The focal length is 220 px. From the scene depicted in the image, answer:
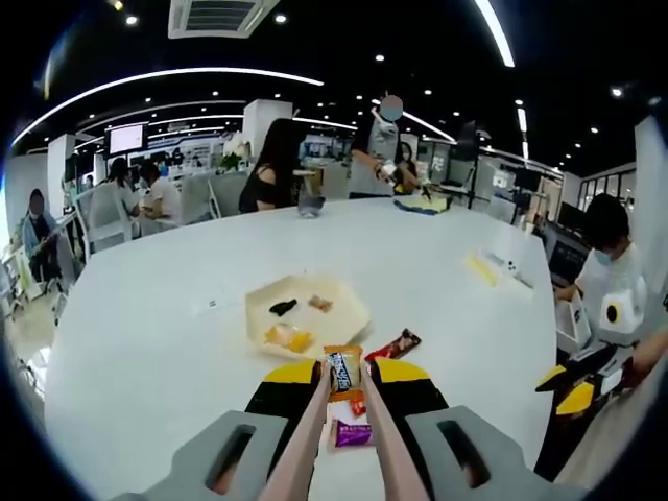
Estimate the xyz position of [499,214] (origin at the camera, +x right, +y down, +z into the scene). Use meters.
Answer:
(3.356, -0.898, 3.731)

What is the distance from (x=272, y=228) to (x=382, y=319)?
554 mm

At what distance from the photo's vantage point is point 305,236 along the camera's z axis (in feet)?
2.41

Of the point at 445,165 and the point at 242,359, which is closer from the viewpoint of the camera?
the point at 242,359

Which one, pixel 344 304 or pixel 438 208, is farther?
pixel 438 208

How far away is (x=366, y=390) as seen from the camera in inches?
3.14

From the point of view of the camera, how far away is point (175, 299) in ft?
1.21

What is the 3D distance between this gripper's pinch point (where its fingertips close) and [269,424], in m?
0.07

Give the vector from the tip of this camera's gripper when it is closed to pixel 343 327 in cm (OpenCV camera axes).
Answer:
(0.9, 6.8, 23.8)

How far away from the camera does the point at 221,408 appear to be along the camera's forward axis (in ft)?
0.65

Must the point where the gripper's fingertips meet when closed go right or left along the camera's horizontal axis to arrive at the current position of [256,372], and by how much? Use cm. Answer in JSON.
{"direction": "left", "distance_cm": 11.5}

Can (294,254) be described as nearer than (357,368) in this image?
No

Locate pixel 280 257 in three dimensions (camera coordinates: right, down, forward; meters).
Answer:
(-0.161, 0.001, 0.581)

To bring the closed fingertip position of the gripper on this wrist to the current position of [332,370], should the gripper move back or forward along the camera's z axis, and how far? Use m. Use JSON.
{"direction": "back", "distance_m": 0.018}

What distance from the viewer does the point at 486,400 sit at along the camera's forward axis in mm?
220

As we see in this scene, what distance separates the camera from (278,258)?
0.57 m

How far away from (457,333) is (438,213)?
1.07 m

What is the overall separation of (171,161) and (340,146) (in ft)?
14.21

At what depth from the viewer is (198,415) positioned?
0.586 feet

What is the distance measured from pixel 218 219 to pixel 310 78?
12.633ft

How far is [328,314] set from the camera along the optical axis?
1.269 feet

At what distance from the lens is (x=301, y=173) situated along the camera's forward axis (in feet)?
10.40

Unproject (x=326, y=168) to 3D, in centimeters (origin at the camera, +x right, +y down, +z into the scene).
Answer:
(-29.4, -183.8, 434.1)

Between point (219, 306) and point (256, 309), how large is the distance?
0.273 feet

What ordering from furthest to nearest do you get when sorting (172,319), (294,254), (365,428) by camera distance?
(294,254) > (172,319) > (365,428)

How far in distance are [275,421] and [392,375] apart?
5.0cm

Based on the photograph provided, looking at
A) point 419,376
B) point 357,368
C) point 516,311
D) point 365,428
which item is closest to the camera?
point 419,376
